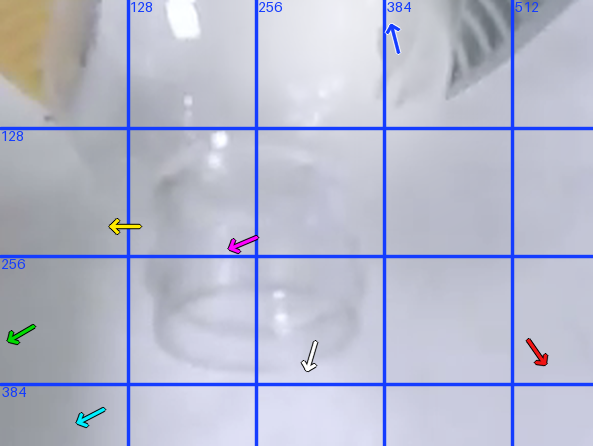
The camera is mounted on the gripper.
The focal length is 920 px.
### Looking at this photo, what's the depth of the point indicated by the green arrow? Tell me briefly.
The depth is 0.123 m.

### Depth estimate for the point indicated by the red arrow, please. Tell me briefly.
It's 0.122 m away.

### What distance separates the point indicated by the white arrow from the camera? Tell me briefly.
Around 0.122 m.

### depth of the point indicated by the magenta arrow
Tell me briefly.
The point indicated by the magenta arrow sits about 0.102 m away.

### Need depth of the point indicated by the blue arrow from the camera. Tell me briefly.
Its depth is about 0.099 m.

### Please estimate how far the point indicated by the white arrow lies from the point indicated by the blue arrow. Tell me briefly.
0.047 m

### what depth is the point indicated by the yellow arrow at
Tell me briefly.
The camera is 0.128 m from the point indicated by the yellow arrow.

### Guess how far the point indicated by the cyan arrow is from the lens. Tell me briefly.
I'd estimate 0.120 m.

